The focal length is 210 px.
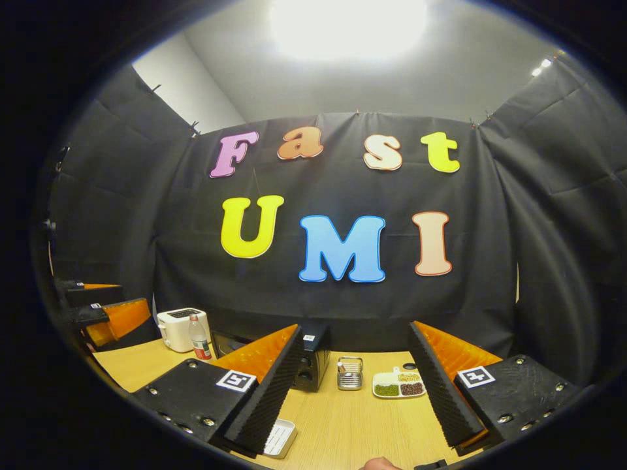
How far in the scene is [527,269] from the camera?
1.525ft

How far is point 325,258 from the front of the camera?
789 millimetres

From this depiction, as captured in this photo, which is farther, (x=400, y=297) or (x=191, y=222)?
(x=191, y=222)

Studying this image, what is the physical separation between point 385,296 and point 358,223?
333 millimetres

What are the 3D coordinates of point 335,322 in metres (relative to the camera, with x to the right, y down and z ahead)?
(0.072, 0.381, 0.735)

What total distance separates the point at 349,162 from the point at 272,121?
24.56 inches

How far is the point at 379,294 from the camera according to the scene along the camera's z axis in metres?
0.722

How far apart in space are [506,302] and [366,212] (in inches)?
29.40

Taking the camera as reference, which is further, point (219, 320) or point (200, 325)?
point (219, 320)

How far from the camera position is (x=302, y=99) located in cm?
190.2

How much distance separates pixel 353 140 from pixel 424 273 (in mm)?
756

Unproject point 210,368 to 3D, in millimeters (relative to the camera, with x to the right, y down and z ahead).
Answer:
(-53, 69, 71)

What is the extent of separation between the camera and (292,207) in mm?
873

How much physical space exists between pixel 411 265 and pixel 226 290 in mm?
796

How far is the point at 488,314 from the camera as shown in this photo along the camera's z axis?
555mm

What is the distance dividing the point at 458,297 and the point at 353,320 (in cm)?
42.9

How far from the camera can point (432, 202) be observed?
2.453 ft

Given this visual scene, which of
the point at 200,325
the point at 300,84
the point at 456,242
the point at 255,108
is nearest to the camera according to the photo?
the point at 200,325

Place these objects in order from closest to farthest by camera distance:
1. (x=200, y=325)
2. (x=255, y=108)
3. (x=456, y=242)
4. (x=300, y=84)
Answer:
(x=200, y=325) → (x=456, y=242) → (x=300, y=84) → (x=255, y=108)

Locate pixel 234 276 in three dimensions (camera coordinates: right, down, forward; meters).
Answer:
(-0.360, 0.203, 0.872)

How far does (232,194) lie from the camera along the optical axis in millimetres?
962

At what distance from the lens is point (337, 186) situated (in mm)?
850

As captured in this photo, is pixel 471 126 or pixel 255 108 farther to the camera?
pixel 255 108
